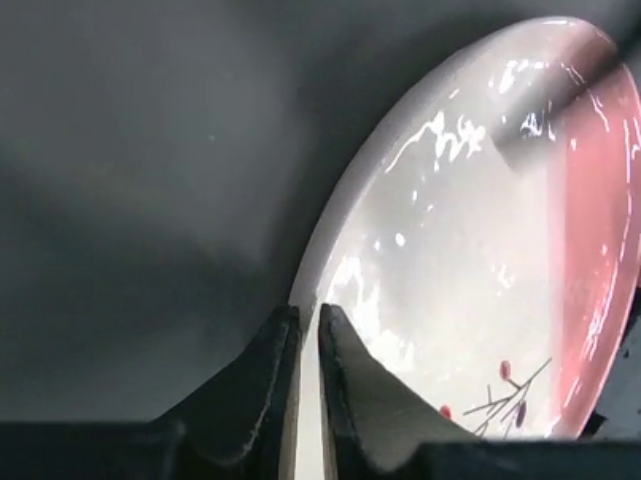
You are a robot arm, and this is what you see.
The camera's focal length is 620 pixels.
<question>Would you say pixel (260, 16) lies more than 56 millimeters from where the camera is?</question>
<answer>yes</answer>
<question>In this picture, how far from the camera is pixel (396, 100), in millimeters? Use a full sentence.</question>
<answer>Looking through the camera, pixel (396, 100) is about 173 millimeters away.</answer>
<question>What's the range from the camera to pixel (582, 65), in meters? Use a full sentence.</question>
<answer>From the lens, pixel (582, 65) is about 0.222 meters away.</answer>
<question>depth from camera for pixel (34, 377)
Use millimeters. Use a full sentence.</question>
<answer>From where the picture was taken, pixel (34, 377) is about 123 millimeters away.</answer>
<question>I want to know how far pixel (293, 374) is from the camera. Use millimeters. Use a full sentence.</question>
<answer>The camera is separated from pixel (293, 374) by 115 millimeters.</answer>
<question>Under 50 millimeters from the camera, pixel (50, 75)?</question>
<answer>no</answer>
